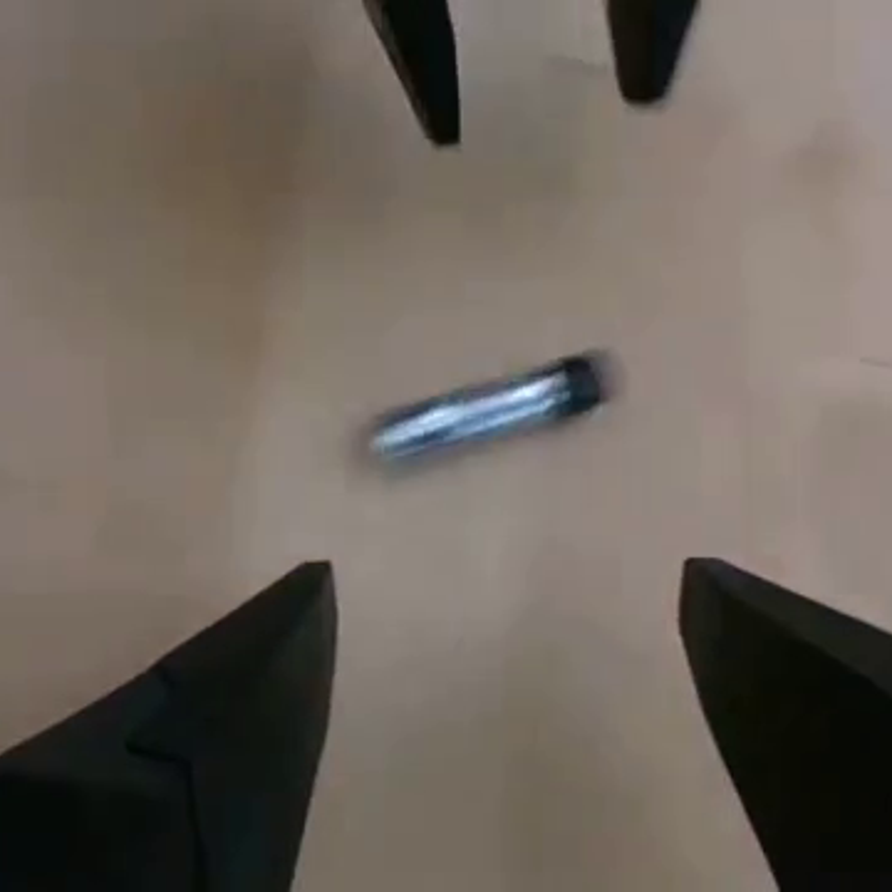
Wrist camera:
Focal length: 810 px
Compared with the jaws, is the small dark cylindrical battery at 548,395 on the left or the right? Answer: That's right.
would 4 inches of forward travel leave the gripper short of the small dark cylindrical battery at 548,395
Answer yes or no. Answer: No
